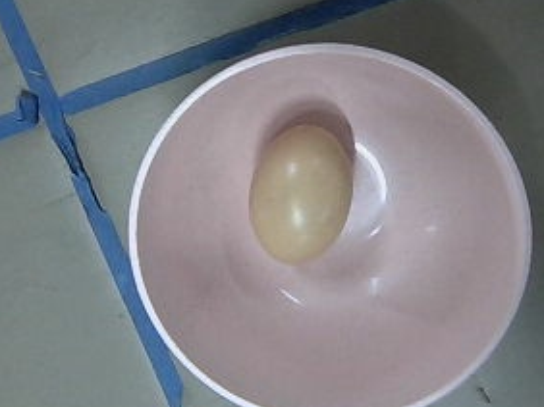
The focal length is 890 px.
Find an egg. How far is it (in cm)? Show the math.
Position in the image: (305, 174)
Opposite edges: (283, 262), (317, 127)
Apparent span = √((317 - 283)² + (262 - 127)²) = 139 px
Physical span ≈ 5.8 cm
Distance from the camera = focal length · physical span / apparent span = 890 · 5.8 / 139 = 37.1 cm
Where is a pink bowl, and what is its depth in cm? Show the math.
Position in the image: (352, 338)
Opposite edges: (130, 235), (529, 235)
Apparent span = 529 - 130 = 399 px
Physical span ≈ 15.3 cm
Distance from the camera = focal length · physical span / apparent span = 890 · 15.3 / 399 = 34.1 cm
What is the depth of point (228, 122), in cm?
36.9
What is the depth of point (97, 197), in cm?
40.4
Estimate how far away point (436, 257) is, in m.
0.391
